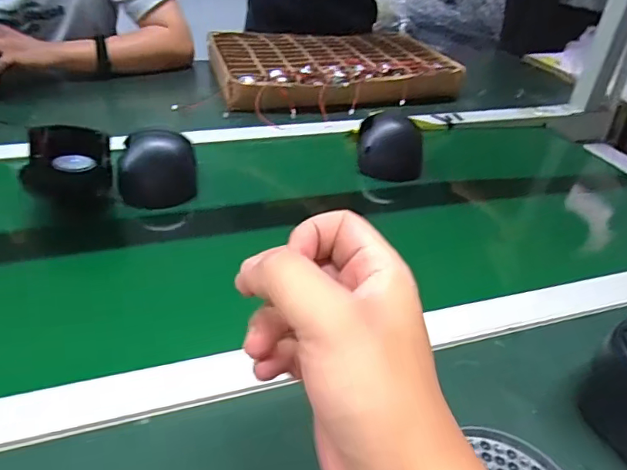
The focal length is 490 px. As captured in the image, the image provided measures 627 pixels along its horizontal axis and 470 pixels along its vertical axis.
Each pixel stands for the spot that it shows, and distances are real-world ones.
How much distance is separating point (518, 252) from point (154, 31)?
0.88 metres

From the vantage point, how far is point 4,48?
0.79 meters

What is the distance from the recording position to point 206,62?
1.06m

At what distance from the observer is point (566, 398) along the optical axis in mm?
384

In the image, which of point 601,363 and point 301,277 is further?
point 601,363

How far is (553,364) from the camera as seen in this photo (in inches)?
15.82

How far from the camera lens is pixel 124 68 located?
942 millimetres

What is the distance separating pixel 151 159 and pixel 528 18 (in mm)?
1059

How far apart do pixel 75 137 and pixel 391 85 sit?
0.53m

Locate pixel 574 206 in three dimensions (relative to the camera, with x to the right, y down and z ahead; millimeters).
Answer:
(558, -60, 1047)

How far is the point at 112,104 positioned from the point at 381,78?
0.52 m

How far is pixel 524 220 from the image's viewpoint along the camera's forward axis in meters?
1.10

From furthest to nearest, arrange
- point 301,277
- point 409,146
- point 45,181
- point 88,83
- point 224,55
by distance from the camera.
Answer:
point 88,83
point 224,55
point 409,146
point 45,181
point 301,277

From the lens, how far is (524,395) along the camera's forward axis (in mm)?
395

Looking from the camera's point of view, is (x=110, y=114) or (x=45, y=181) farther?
(x=110, y=114)

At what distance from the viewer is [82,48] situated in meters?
0.88

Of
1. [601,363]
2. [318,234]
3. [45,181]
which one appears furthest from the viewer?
[45,181]

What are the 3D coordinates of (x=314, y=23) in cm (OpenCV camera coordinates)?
(0.3, -52.3, 120.9)

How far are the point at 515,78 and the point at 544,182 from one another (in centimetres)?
34.7

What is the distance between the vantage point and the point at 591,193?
0.99m

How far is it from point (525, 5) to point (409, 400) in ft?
4.25

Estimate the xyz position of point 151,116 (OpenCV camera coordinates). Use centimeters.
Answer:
(-31.0, -22.6, 93.5)

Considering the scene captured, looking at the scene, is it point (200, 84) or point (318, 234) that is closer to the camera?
point (318, 234)
